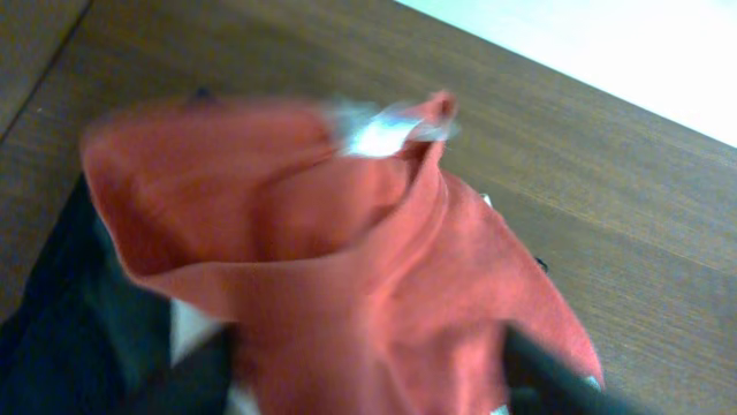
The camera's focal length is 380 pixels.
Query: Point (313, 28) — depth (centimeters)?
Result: Close to 33.6 cm.
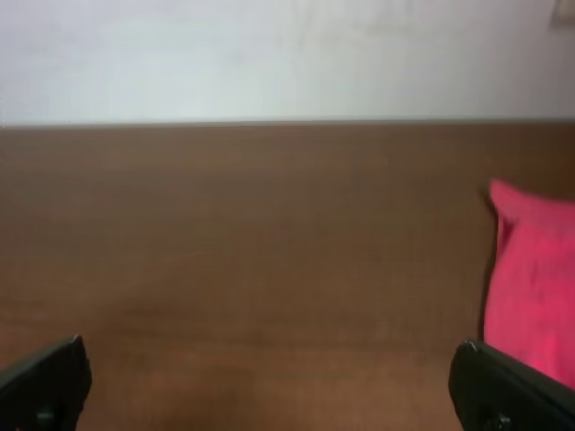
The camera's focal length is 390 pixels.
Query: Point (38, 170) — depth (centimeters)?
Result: Close to 50.1 cm.
